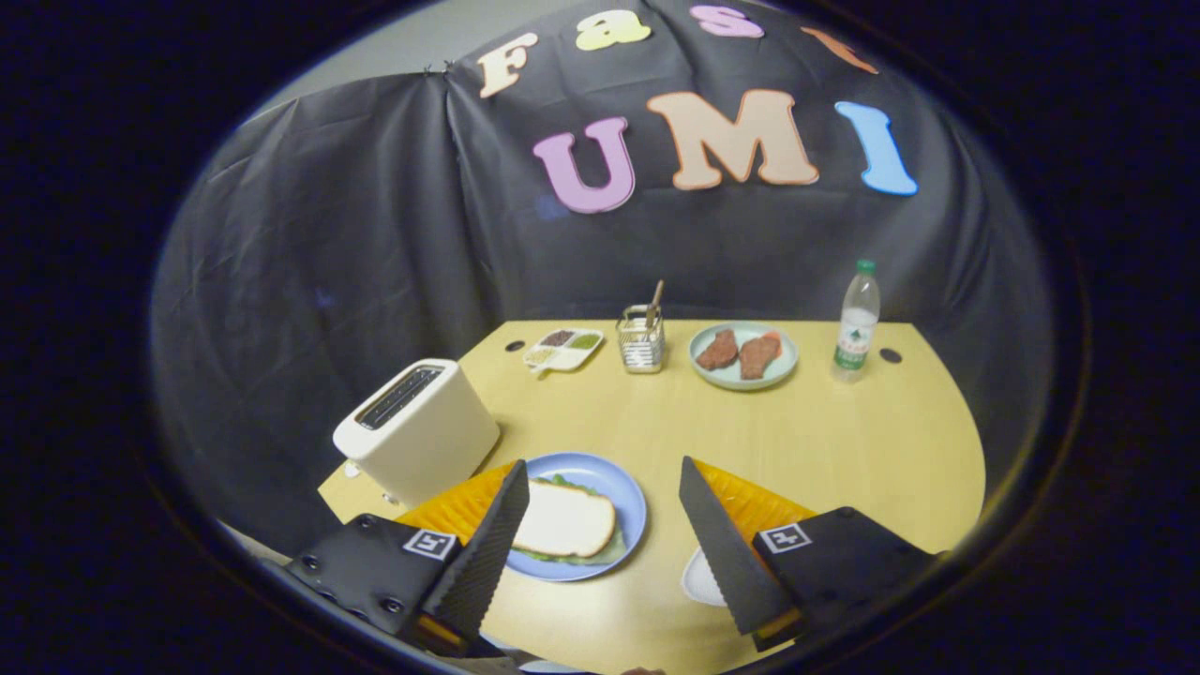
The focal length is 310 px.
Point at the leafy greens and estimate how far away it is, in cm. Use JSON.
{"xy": [562, 484], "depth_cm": 34.1}
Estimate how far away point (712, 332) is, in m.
0.606
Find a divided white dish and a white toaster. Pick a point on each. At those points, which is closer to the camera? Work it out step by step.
Divided white dish: at (562, 349), depth: about 65.9 cm
White toaster: at (417, 431), depth: about 30.2 cm
Compare the depths: 30.2 < 65.9
Answer: white toaster
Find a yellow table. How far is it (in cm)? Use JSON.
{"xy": [843, 442], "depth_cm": 31.4}
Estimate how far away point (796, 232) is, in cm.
54.8
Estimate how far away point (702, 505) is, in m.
0.106
